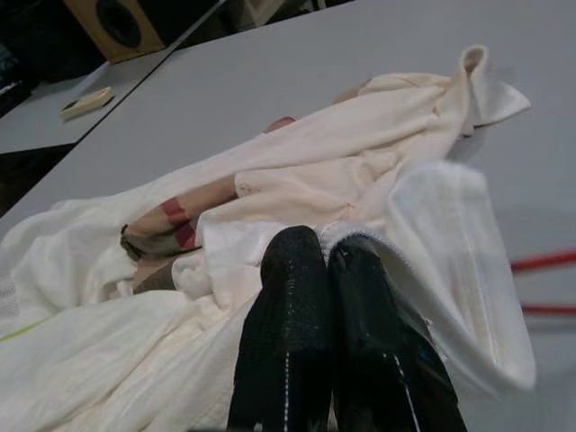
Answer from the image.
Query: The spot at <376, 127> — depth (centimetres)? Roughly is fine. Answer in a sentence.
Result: Seen from the camera, the spot at <376, 127> lies at a depth of 33 cm.
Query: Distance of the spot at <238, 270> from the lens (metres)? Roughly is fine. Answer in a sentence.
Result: Along the camera's viewing axis, the spot at <238, 270> is 0.26 m out.
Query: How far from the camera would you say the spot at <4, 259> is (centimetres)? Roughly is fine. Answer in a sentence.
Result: In this image, the depth of the spot at <4, 259> is roughly 39 cm.
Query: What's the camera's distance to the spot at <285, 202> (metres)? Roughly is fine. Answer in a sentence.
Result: The depth of the spot at <285, 202> is 0.29 m.
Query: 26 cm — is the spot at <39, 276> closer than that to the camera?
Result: Nope
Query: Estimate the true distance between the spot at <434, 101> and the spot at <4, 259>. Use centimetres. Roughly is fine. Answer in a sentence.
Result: Going straight from the spot at <434, 101> to the spot at <4, 259> covers 47 cm.
